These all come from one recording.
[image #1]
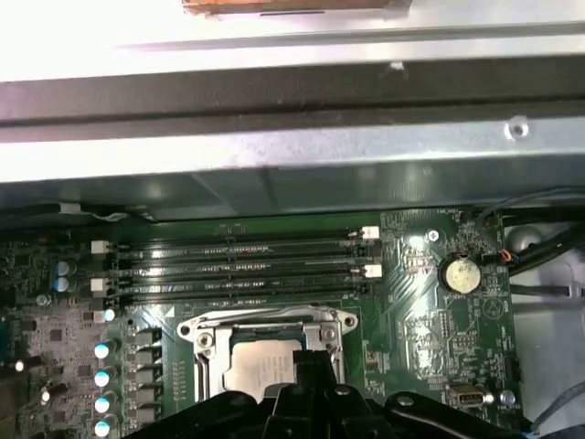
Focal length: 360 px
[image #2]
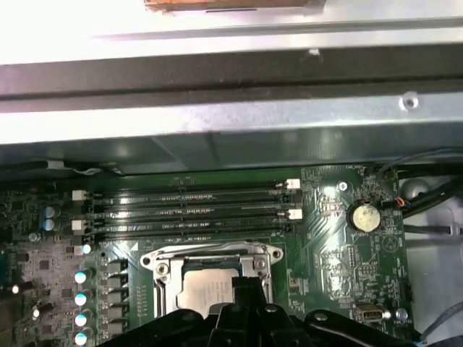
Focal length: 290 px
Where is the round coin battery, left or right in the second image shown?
Right.
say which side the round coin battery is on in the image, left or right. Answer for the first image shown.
Right.
